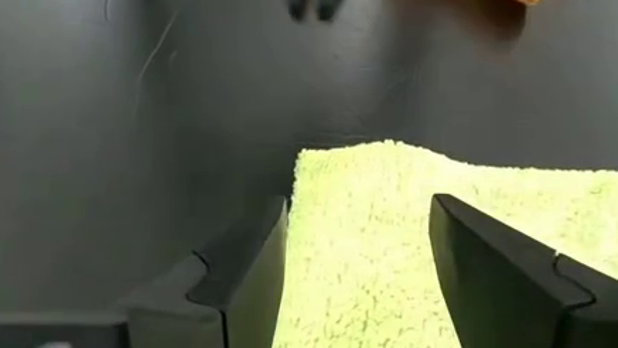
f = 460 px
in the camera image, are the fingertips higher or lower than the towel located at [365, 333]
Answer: Higher
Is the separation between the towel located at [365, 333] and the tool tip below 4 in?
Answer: Yes
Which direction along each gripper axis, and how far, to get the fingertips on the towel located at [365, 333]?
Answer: 0.3 in to the right, 2.2 in down and 0.8 in forward
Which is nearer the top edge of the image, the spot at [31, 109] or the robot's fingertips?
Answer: The spot at [31, 109]
